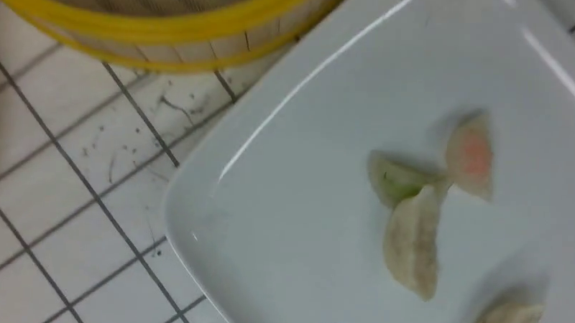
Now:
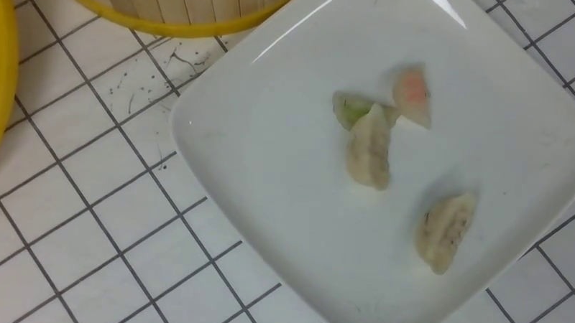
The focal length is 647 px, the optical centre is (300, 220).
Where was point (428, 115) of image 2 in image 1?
[489, 183]
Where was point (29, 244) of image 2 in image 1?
out of view
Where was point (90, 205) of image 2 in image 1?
[71, 304]
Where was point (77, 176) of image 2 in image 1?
[51, 267]
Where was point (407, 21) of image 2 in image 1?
[468, 53]
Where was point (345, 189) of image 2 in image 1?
[383, 281]
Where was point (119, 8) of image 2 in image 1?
[87, 45]
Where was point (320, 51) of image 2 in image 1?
[353, 98]
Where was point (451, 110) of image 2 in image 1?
[518, 175]
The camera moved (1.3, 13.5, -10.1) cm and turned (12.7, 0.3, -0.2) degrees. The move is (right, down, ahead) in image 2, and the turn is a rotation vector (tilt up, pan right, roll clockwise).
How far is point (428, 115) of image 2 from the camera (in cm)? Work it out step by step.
Same point in image 1: (489, 183)
Lens distortion: small
Without the rotation = (489, 183) rotated by (-12.7, -0.3, 0.2) degrees = (487, 328)
Disparity in y = 328 - 115 = 213 px
Pixels from centre = 328 - 220 = 108 px
Depth = (focal length * move down - pixels from centre * move ahead) / disparity = (647 * 13.5 - 108 * (-10.1)) / 213 = (8734.5 - (-1090.8)) / 213 = 9825.3 / 213 = 46.1 cm
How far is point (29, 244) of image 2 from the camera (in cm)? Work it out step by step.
Same point in image 1: out of view, so can't triangulate
Depth by eye ~ 43.6 cm
